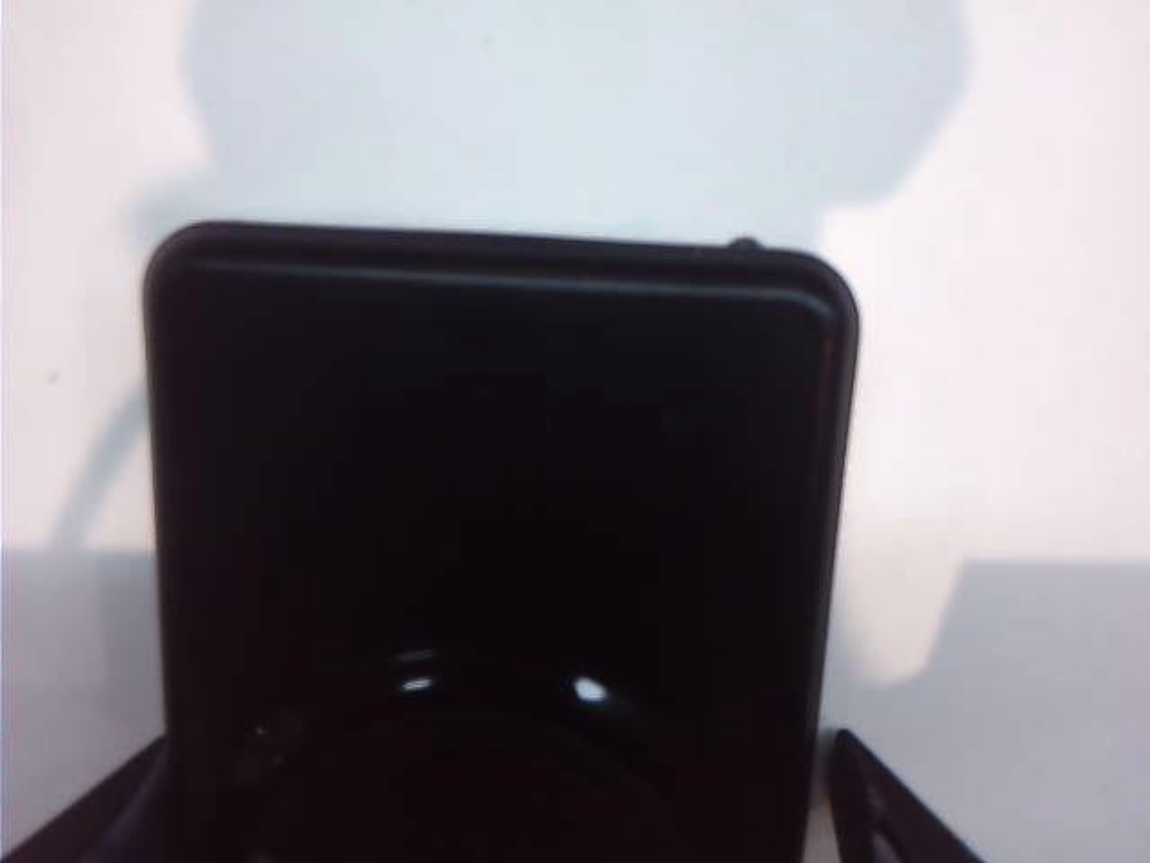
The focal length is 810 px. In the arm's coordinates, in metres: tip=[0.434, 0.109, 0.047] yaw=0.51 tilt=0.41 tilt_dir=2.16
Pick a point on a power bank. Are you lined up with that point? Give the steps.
Power bank: at (495, 542)
Where the gripper would land: (509, 747)
Gap right in the image ≈ -0.001 m
Gap up in the image ≈ 0.028 m
Image right, in the arm's axes = (cos(yaw), sin(yaw)) = (cos(0.51), sin(0.51)) = (0.873, 0.488)
Image up, in the arm's axes = (-sin(yaw), cos(yaw)) = (-0.488, 0.873)
Move = gap right · image right + gap up · image up = -0.001 · (0.873, 0.488) + 0.028 · (-0.488, 0.873) = (-0.015, 0.024) m
Goal = tip + move = (0.434, 0.109) + (-0.015, 0.024) = (0.419, 0.133) m
Length of the move = √((-0.015)² + 0.024²) = 0.028 m
Lined up (within 0.02 m)? 0.028 ≥ 0.02, so no
